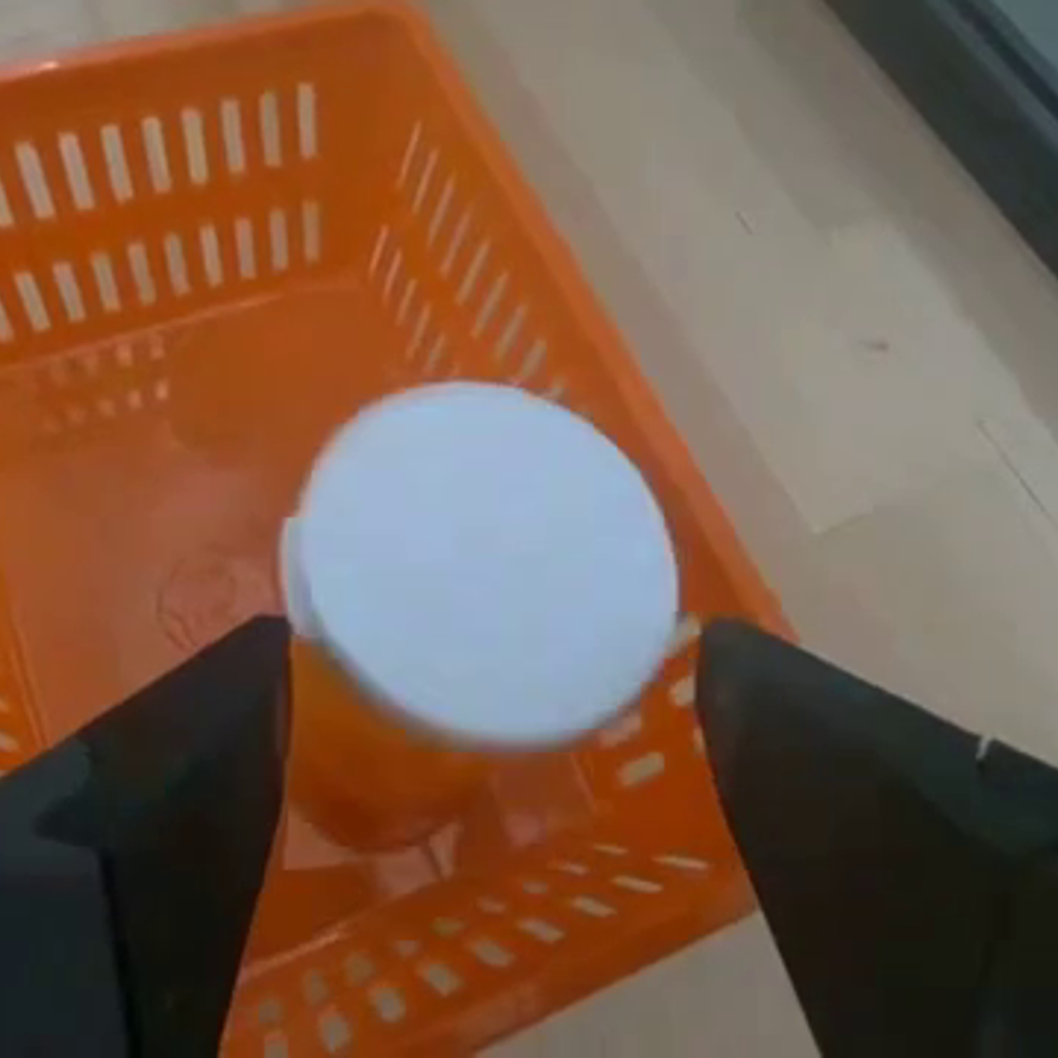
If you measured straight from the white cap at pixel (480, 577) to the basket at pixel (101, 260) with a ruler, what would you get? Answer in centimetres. 12.3
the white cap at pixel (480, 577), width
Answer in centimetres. 3.7
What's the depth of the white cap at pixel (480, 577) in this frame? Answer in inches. 3.5
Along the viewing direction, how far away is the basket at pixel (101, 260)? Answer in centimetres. 17.9
